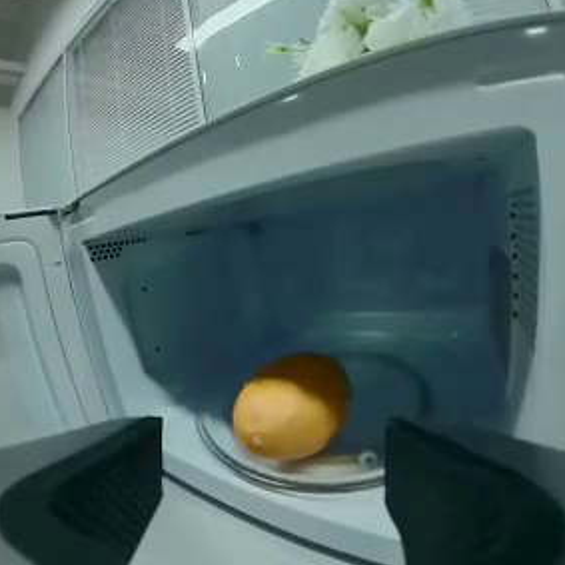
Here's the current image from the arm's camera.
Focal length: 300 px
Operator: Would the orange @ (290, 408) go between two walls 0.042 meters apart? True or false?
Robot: false
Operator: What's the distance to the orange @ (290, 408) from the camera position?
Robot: about 16.5 centimeters
